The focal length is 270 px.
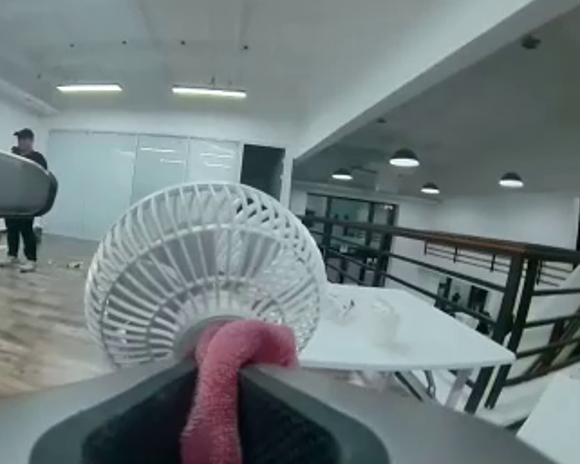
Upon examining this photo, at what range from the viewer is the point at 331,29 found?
3.270 m

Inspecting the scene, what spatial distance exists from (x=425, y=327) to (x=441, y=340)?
0.082 metres

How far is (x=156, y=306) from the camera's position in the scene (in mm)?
116

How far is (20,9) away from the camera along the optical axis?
1821mm

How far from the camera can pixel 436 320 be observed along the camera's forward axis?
787 millimetres

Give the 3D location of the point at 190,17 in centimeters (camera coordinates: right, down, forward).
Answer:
(-118.7, -292.0, 288.1)

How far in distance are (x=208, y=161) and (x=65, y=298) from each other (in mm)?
3612

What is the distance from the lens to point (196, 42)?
348.3cm

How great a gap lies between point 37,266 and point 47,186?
12.098ft

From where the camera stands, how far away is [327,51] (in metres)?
3.552

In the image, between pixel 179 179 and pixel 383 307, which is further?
pixel 179 179

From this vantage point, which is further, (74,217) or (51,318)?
(74,217)

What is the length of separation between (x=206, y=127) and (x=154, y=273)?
5.207 metres

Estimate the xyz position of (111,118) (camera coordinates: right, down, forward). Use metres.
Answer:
(-3.343, -2.223, 4.204)

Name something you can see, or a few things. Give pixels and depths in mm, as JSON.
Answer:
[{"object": "small white round-grilled fan", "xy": [206, 266], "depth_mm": 121}]

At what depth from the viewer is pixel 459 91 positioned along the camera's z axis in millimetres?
3658

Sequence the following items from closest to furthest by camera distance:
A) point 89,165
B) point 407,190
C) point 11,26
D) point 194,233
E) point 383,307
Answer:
point 194,233 → point 383,307 → point 11,26 → point 89,165 → point 407,190

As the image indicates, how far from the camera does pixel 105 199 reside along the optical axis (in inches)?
172.19
